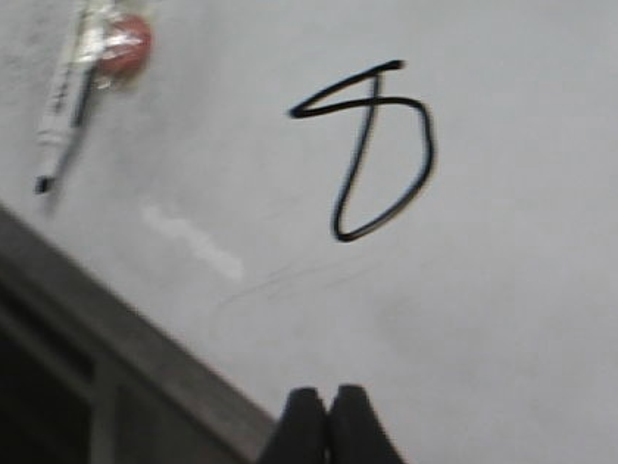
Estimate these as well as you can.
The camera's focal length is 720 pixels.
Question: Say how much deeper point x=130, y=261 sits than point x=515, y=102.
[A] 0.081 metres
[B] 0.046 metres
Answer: [B]

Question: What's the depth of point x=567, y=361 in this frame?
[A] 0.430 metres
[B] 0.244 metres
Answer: [B]

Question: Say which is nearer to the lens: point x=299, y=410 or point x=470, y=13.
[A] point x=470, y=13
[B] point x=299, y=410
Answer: [B]

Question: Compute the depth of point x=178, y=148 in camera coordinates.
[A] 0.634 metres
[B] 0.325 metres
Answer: [B]

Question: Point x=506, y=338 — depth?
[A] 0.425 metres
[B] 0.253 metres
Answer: [B]

